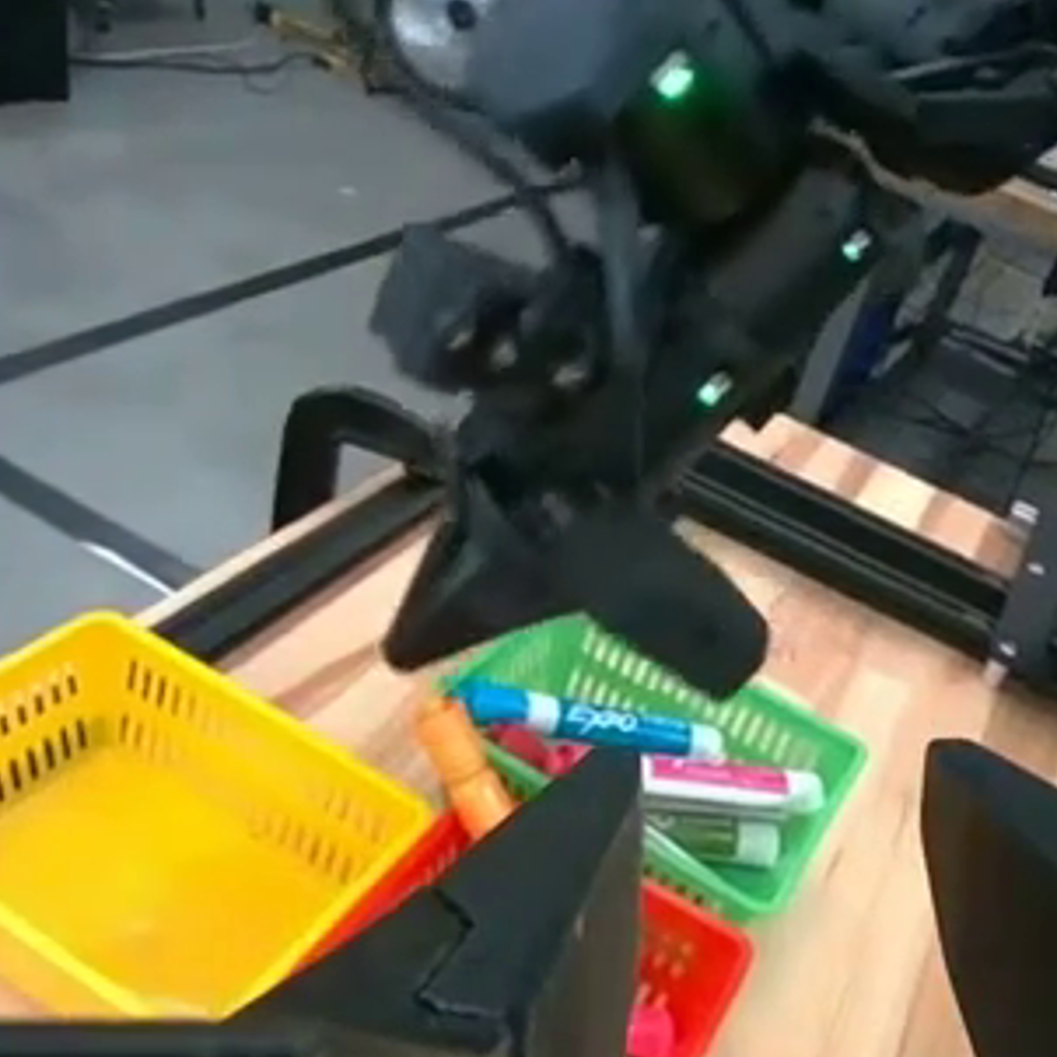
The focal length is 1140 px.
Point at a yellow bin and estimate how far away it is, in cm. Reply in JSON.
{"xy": [103, 817], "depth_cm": 40.4}
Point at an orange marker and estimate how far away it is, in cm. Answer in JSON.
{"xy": [477, 796], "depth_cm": 38.7}
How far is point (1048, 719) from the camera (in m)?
0.634
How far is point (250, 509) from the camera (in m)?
1.959
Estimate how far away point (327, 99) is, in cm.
373.8
